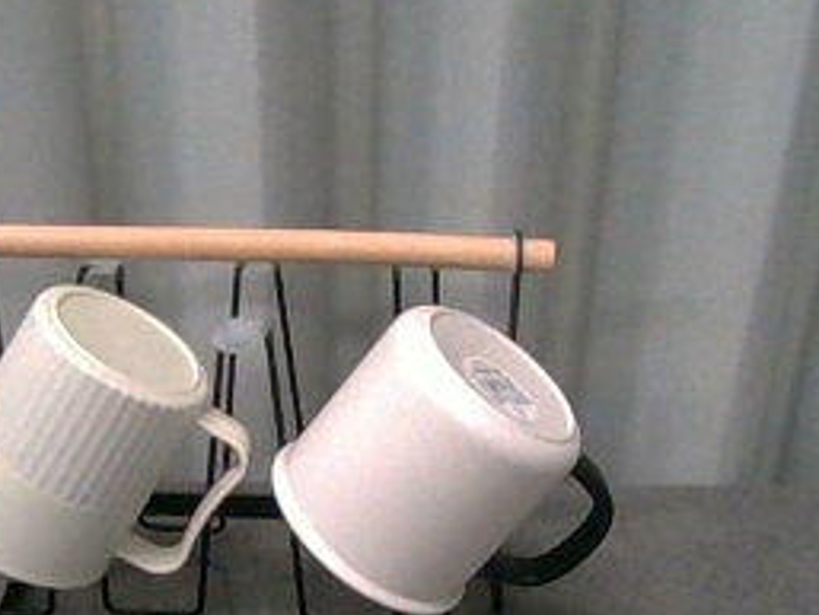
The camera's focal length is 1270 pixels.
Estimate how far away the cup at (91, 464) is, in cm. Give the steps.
Physical span ≈ 11.4 cm
Edge pixels: (20, 578), (174, 332)
Apparent span = sqrt((174 - 20)^2 + (578 - 332)^2) = 290 px
Distance = focal length * physical span / apparent span = 1270 * 11.4 / 290 = 49.9 cm
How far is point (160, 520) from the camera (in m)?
0.572
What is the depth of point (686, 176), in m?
0.633
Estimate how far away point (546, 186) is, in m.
0.638
